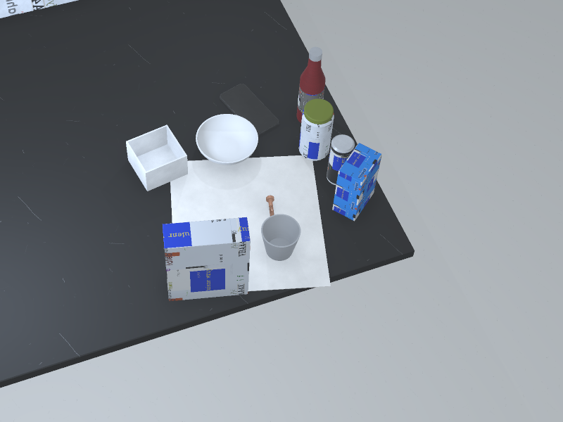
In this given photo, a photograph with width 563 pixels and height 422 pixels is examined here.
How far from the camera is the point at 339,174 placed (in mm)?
2258

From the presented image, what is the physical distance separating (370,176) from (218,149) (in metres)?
0.39

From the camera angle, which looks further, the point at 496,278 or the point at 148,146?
the point at 496,278

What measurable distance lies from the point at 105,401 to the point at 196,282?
862mm

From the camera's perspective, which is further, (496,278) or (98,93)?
(496,278)

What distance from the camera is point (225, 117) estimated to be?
247.2 cm

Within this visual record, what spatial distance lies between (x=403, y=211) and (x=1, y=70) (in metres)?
1.35

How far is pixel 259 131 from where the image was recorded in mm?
2485

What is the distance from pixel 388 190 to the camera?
3.33 meters

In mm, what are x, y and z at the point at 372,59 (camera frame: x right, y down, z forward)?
(324, -540, 3647)

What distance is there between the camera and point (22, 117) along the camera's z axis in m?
2.48

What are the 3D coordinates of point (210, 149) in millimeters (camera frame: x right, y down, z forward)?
(-169, -147, 2450)

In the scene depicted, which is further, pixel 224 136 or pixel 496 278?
pixel 496 278

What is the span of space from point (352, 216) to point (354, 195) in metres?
0.08

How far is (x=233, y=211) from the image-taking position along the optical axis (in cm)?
235.9

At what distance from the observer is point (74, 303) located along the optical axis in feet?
7.24

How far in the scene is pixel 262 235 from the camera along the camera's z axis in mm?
2233
